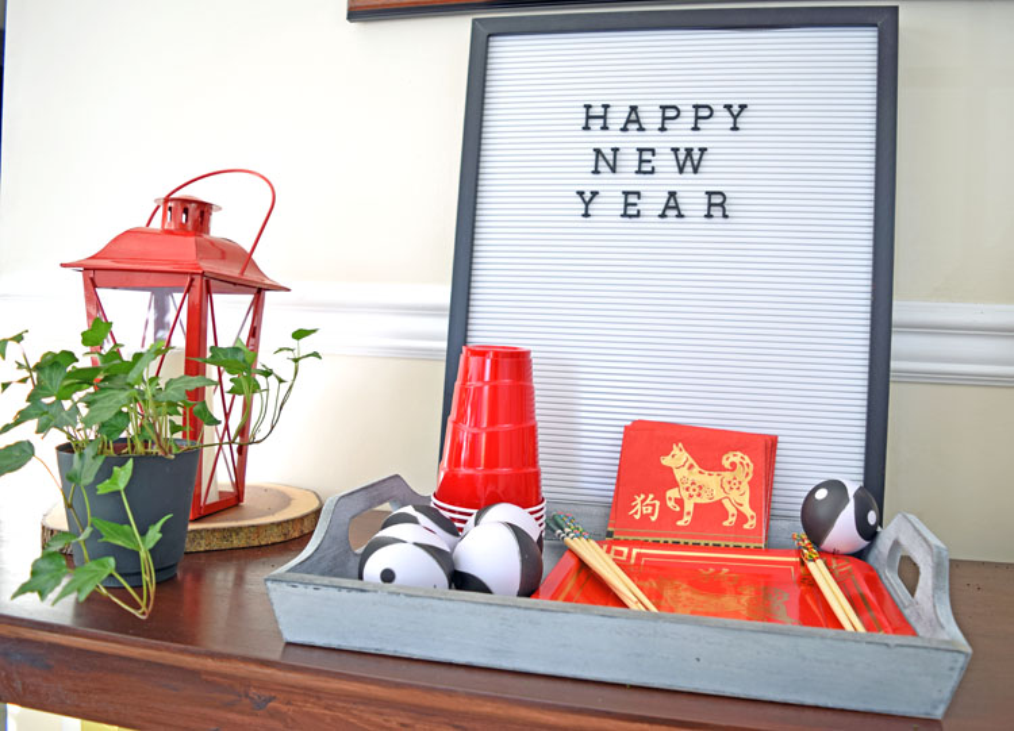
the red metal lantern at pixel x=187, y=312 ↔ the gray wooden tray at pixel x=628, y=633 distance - 44 cm
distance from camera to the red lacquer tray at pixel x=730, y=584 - 65 cm
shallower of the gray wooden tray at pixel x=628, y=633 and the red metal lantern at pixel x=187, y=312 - The gray wooden tray
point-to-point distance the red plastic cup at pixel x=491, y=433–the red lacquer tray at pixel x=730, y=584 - 21 cm
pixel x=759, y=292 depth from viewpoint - 81 cm
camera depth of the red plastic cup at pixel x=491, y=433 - 73 cm
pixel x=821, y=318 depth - 79 cm
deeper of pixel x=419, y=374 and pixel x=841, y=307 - Pixel x=419, y=374
